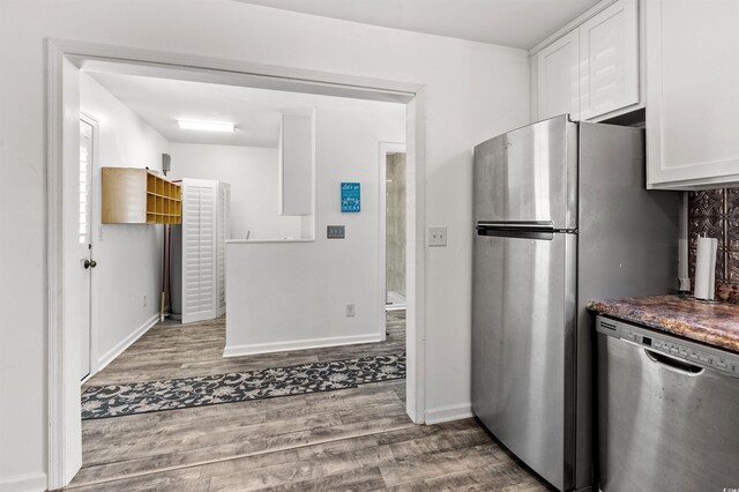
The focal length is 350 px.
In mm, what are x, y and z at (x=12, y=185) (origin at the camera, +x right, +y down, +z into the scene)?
(-1638, -278, 1617)

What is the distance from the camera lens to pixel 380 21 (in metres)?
2.08

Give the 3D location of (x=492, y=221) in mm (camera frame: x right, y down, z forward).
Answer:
(720, -145, 2064)

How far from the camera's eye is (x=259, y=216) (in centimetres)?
576

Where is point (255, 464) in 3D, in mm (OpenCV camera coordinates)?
(-599, 1153, 1858)

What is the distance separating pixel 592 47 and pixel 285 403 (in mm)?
2935

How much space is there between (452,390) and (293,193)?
2.59 meters

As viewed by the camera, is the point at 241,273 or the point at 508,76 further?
the point at 241,273

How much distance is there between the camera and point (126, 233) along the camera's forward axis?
12.2 ft

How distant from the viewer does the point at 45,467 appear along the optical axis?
5.46 feet

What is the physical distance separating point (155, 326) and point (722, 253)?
5264 mm

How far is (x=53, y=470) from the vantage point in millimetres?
1664

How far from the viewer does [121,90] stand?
132 inches

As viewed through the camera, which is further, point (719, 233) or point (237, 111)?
point (237, 111)

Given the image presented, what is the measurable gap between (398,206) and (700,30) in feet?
13.4

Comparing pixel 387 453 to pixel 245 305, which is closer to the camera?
pixel 387 453

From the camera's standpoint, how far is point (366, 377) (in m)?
2.94

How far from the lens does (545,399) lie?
168 centimetres

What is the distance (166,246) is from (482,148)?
15.0 ft

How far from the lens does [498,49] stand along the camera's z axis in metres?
2.37

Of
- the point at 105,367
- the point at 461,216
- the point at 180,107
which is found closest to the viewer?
the point at 461,216

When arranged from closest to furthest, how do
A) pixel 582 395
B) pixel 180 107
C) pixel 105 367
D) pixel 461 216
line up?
pixel 582 395
pixel 461 216
pixel 105 367
pixel 180 107

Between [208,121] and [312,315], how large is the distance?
107 inches
